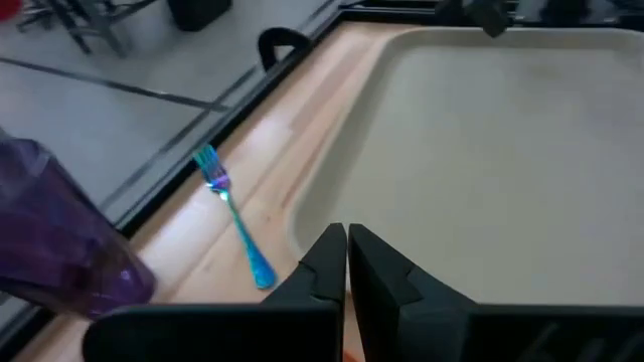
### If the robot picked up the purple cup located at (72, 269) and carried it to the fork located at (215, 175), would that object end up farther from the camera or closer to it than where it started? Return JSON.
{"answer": "farther"}

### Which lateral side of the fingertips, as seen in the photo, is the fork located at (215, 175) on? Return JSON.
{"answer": "left"}

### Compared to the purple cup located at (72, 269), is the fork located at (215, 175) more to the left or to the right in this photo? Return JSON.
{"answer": "right"}

